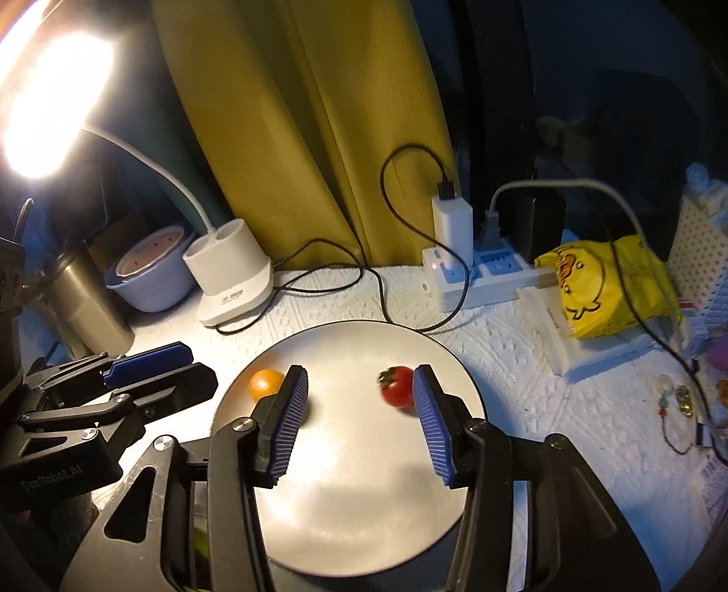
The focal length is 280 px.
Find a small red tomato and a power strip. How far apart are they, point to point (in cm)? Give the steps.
Small red tomato: at (397, 392), depth ≈ 16.0 cm
Power strip: at (473, 278), depth ≈ 22.2 cm
Gap across the image ≈ 10.3 cm
Depth gap = 22.2 − 16.0 = 6.2 cm
Straight-line distance = √(gap across the image² + depth gap²) = √(10.3² + 6.2²) = 12.0 cm
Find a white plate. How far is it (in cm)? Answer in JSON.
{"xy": [360, 510], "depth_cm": 12.4}
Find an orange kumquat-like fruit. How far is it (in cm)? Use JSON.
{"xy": [265, 383], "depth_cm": 17.7}
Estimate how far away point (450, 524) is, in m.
0.093
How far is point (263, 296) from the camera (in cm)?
28.0
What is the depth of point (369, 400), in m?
0.180
